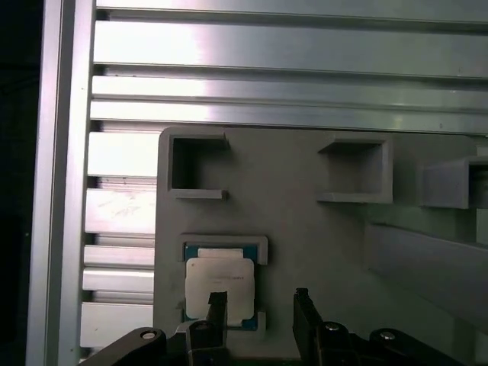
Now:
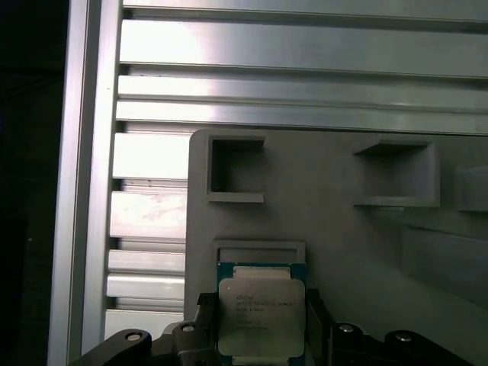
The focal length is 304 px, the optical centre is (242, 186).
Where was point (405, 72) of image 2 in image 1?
[370, 72]
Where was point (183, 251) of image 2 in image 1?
[153, 246]
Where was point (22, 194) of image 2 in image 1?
[16, 190]
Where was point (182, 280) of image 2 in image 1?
[154, 274]
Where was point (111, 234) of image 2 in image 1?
[87, 230]
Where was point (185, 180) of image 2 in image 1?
[155, 177]
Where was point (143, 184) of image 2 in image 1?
[118, 181]
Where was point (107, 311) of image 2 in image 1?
[83, 304]
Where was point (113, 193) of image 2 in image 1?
[88, 190]
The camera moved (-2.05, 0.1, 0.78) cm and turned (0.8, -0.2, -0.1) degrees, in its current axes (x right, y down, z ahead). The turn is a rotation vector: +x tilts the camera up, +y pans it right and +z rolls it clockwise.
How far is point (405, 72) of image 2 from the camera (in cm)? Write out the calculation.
Match in image 1: (370, 72)
Lens distortion: small
Corrected for the turn = (370, 72) rotated by (-0.8, 0.2, 0.1) degrees = (371, 77)
Parallax in x = 371 - 405 = -34 px
Pixels from centre = 371 - 242 = 129 px
Depth = (focal length · move right - pixels from centre · move ahead) / parallax = (304 · (-2.05) - 129 · 0.78) / (-34) = (-623.2 - 100.62) / (-34) = -723.82 / (-34) = 21.3 cm
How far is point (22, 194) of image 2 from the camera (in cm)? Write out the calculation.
Match in image 1: (16, 190)
Lens distortion: small
Corrected for the turn = (16, 190) rotated by (-0.8, 0.2, 0.1) degrees = (18, 194)
Parallax in x = 18 - 22 = -4 px, too small to triangulate
Depth ≈ 104.6 cm
